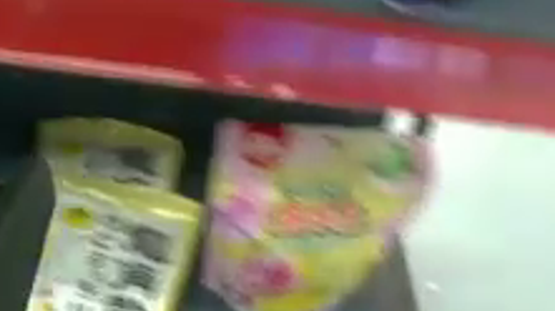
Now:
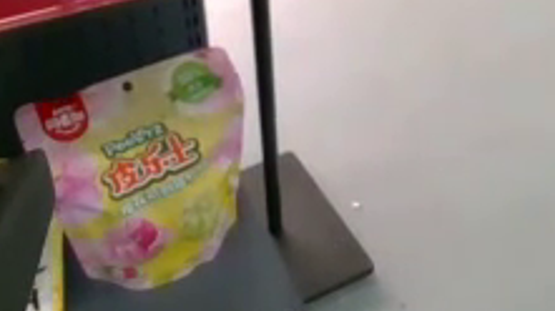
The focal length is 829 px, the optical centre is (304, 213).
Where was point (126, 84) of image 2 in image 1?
[333, 139]
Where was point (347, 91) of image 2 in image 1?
[471, 177]
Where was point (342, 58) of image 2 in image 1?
[478, 144]
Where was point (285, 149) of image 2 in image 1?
hidden
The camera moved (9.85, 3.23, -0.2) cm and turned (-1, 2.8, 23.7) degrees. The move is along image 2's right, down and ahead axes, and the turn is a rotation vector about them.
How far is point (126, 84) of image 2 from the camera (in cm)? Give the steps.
Same point in image 1: (333, 139)
Lens distortion: small
Corrected for the turn = (333, 139) rotated by (1, -2.8, -23.7) degrees = (258, 128)
Shift in x = 258 − 126 = 132 px
Pixels from centre = 258 − 304 = -46 px
Depth = (focal length × move right − pixels from centre × move ahead) ÷ shift = (829 × 9.85 − (-46) × (-0.2)) ÷ 132 = (8165.65 − 9.2) ÷ 132 = 8156.45 ÷ 132 = 61.8 cm
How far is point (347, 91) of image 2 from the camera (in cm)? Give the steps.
Same point in image 1: (471, 177)
Lens distortion: small
Corrected for the turn = (471, 177) rotated by (1, -2.8, -23.7) degrees = (399, 108)
Shift in x = 399 − 347 = 52 px
Pixels from centre = 399 − 304 = 95 px
Depth = (focal length × move right − pixels from centre × move ahead) ÷ shift = (829 × 9.85 − 95 × (-0.2)) ÷ 52 = (8165.65 − (-19)) ÷ 52 = 8184.65 ÷ 52 = 157.4 cm
